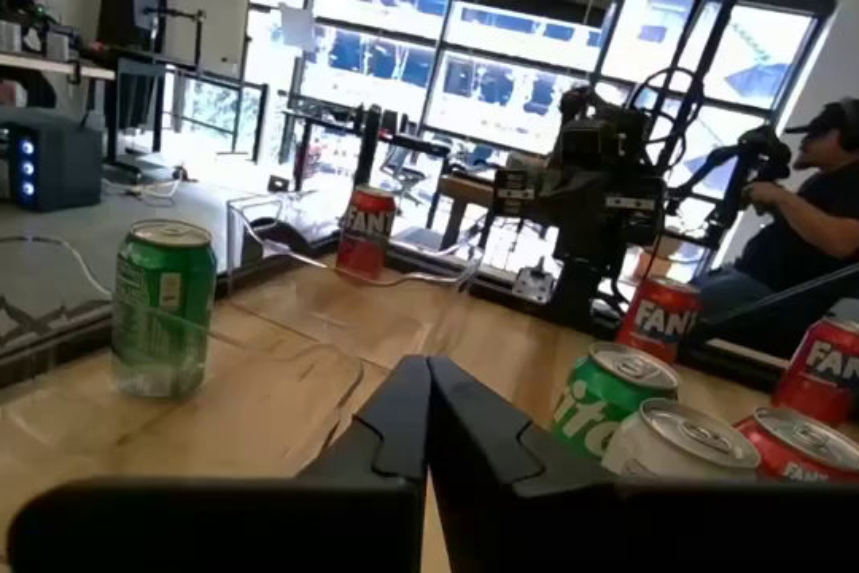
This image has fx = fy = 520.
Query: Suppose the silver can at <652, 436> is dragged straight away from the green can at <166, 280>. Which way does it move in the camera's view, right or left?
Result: right
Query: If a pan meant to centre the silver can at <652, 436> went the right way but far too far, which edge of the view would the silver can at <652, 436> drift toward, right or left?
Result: left
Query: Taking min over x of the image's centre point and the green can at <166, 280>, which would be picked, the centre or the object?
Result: the object
